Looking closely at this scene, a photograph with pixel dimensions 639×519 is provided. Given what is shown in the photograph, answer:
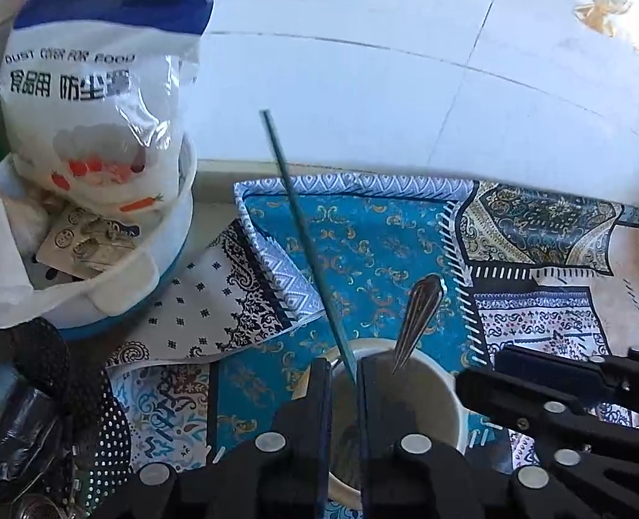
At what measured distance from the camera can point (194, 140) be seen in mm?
323

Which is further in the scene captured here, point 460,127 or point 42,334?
point 460,127

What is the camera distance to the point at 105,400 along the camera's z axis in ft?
0.634

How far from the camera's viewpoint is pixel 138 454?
0.222 meters

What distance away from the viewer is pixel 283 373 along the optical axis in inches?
10.90

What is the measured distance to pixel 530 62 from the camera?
25.4 cm

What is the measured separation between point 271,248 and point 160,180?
11.7 centimetres

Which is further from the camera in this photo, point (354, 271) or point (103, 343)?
point (354, 271)

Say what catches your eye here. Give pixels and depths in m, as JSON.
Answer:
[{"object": "white tiled wall", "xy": [348, 3], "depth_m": 0.229}]

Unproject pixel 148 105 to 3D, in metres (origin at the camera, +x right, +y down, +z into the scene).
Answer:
(-0.096, -0.086, 0.182)

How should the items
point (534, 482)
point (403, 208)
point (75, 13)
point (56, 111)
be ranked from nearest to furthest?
point (534, 482)
point (75, 13)
point (56, 111)
point (403, 208)

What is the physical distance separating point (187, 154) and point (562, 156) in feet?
1.194

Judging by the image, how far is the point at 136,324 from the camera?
24.4 cm

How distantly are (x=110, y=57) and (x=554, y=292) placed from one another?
0.443 meters

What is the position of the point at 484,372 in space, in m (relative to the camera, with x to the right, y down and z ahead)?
(0.064, 0.044, 0.132)

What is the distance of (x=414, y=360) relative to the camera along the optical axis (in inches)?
7.67

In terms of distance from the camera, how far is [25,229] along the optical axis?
219mm

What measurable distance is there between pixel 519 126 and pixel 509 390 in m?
0.285
